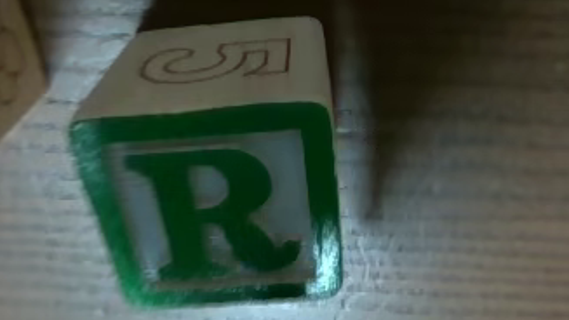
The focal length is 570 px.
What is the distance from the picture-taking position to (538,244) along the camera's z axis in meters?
0.107

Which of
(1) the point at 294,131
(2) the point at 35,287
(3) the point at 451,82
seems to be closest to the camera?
(1) the point at 294,131

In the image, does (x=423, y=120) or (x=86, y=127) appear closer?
(x=86, y=127)

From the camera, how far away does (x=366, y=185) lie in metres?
0.102

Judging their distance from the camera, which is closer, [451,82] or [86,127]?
[86,127]

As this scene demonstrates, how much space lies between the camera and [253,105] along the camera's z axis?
61mm

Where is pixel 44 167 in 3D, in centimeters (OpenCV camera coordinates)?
(-4.2, 0.1, 10.3)

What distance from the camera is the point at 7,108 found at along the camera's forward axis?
8.1 cm

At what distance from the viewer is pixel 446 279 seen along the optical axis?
0.113 metres

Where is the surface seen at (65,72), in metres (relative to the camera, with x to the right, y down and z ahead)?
(-0.035, -0.014, 0.093)

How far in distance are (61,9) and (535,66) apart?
0.074 m

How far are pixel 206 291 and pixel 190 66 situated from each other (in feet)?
0.093

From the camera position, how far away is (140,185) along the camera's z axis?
0.065 meters

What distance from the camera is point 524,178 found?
0.328 feet

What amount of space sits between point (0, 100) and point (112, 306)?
56 millimetres

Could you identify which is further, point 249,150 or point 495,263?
point 495,263

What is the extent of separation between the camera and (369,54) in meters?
0.090

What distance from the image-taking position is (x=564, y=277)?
4.38 inches

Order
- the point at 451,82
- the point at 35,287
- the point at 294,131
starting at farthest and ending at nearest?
the point at 35,287 → the point at 451,82 → the point at 294,131

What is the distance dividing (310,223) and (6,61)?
4.9cm

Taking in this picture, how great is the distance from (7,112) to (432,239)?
7.6 cm

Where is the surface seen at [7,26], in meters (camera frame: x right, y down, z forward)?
(-0.039, -0.019, 0.083)

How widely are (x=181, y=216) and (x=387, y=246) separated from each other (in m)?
0.054
